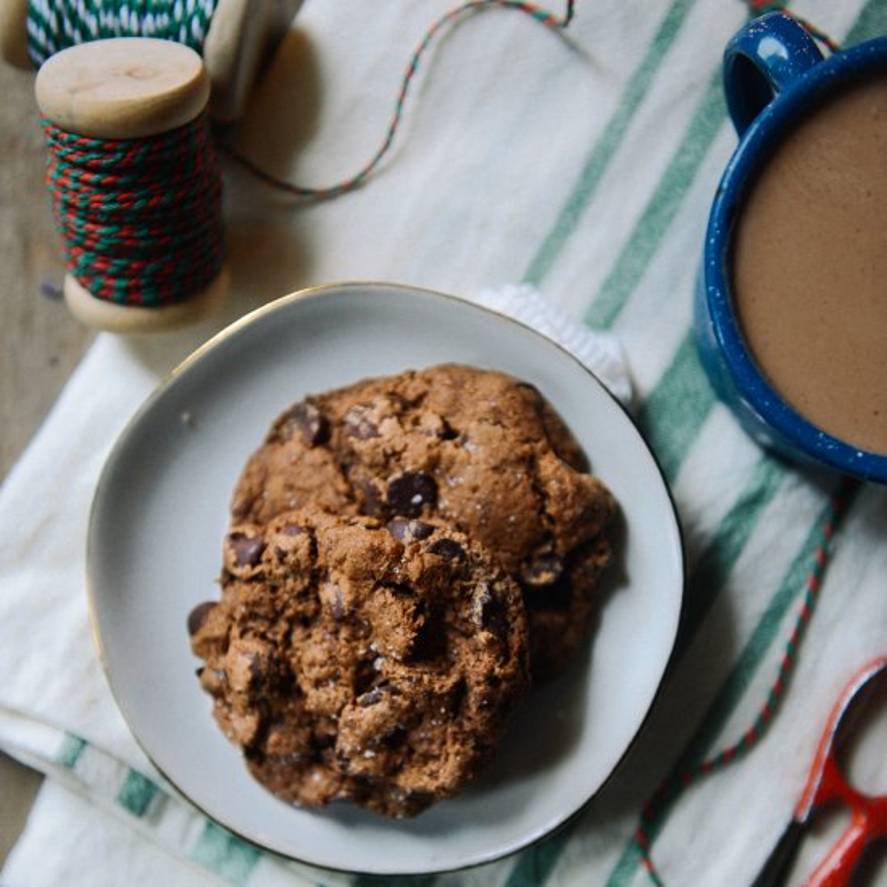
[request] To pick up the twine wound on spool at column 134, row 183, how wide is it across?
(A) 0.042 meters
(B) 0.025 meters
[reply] (A) 0.042 meters
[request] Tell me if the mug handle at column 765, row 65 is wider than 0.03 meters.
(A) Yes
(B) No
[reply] (B) No
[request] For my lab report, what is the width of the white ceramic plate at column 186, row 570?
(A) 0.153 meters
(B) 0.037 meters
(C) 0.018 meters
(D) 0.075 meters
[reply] (A) 0.153 meters
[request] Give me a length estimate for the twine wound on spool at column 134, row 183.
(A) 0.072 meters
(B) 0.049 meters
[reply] (A) 0.072 meters
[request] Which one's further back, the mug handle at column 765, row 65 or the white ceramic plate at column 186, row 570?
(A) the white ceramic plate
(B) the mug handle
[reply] (A) the white ceramic plate
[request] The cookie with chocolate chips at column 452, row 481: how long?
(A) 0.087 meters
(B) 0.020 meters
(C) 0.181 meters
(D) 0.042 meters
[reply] (A) 0.087 meters
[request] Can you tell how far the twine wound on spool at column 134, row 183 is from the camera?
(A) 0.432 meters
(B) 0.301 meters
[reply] (A) 0.432 meters
